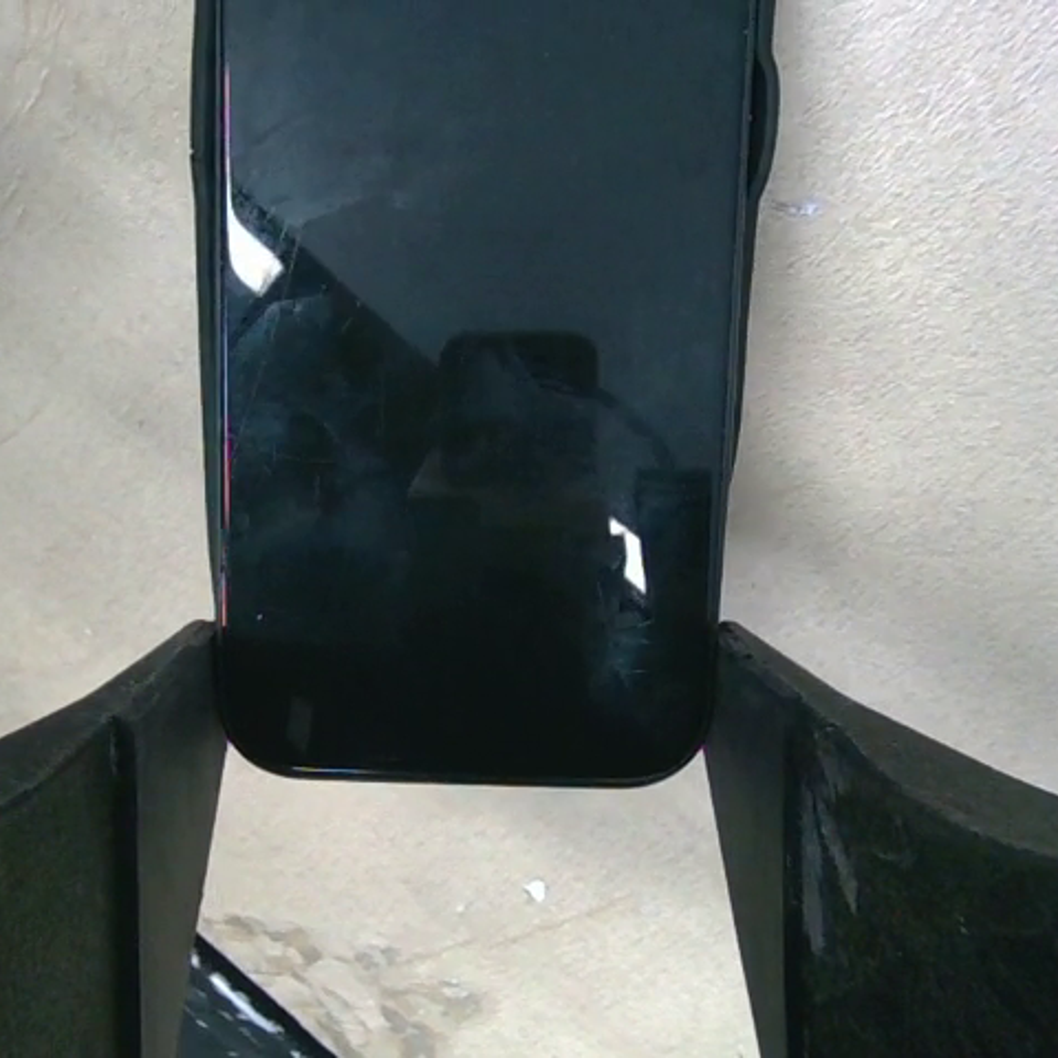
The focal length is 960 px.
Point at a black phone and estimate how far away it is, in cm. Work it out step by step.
Pixel: (483, 164)
Edges: (203, 392), (739, 392)
Size in the image = 739 - 203 = 536 px
Physical size ~ 7.4 cm
Depth = focal length * physical size / size in the image = 960 * 7.4 / 536 = 13.3 cm
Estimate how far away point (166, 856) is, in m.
0.11
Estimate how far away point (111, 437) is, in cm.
20.9
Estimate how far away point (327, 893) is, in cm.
24.2
